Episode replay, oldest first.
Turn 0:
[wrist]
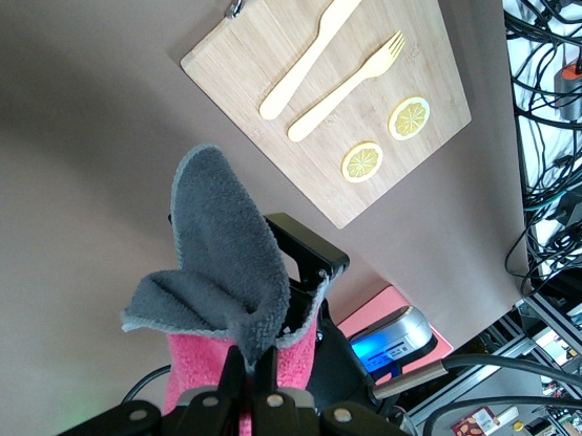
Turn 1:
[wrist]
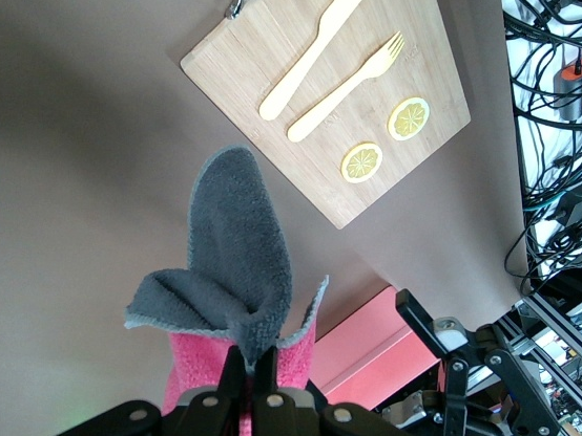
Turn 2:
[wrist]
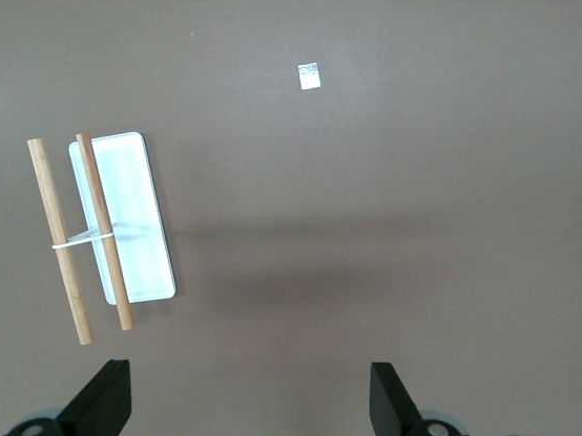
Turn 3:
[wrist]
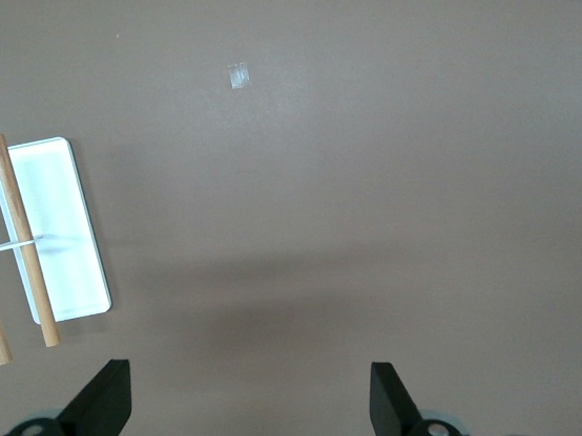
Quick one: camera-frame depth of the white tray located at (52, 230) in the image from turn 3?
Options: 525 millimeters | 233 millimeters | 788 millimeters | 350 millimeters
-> 525 millimeters
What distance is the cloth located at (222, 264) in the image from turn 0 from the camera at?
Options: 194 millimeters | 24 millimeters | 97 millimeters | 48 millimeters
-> 194 millimeters
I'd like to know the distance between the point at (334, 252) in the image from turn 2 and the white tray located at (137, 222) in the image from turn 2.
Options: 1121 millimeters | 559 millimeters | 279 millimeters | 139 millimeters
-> 279 millimeters
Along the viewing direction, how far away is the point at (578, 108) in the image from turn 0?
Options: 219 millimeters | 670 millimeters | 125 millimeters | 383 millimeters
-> 670 millimeters
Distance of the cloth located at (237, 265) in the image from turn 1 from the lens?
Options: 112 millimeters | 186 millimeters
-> 186 millimeters
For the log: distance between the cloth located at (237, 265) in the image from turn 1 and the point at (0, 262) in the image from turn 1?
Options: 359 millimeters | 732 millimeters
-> 359 millimeters
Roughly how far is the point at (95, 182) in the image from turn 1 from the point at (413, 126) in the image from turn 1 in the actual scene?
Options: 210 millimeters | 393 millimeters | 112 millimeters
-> 393 millimeters
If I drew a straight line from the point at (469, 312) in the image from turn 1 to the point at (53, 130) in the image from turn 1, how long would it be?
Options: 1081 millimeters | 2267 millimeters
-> 1081 millimeters
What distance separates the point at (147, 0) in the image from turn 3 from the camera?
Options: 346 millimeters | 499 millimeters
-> 499 millimeters
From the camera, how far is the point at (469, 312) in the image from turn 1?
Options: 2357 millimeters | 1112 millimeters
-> 1112 millimeters
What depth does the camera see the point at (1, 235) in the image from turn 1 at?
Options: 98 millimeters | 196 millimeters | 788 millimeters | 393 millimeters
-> 393 millimeters
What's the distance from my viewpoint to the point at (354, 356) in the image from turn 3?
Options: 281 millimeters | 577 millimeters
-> 577 millimeters
